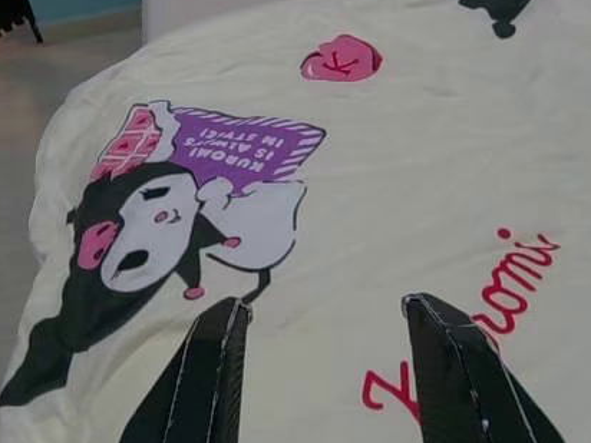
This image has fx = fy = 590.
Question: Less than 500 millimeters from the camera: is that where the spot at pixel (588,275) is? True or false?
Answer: true

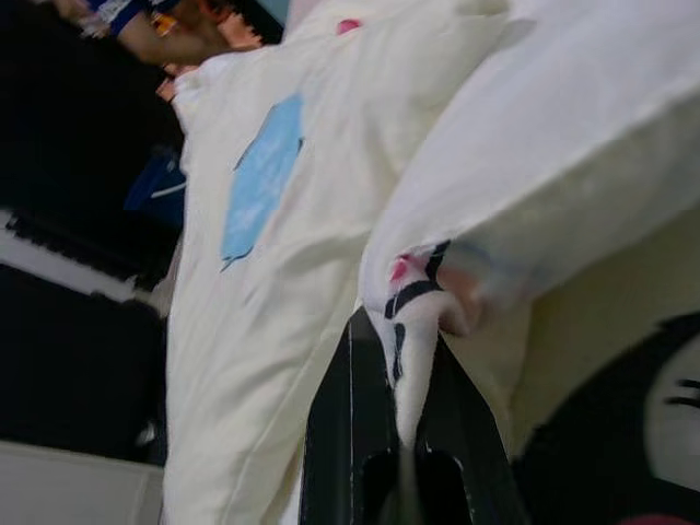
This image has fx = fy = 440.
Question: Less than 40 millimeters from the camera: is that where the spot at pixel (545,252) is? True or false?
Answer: false

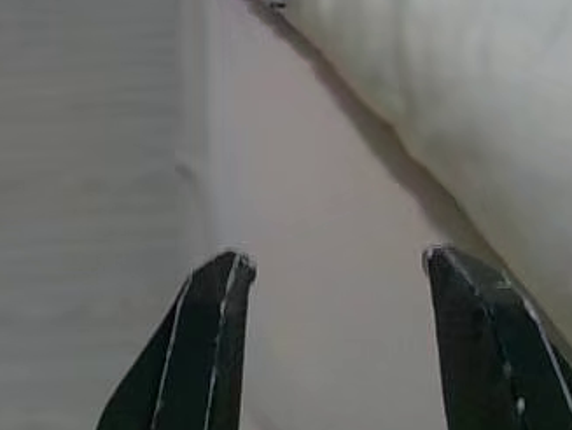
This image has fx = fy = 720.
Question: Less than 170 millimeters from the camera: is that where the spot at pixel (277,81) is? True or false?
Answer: false

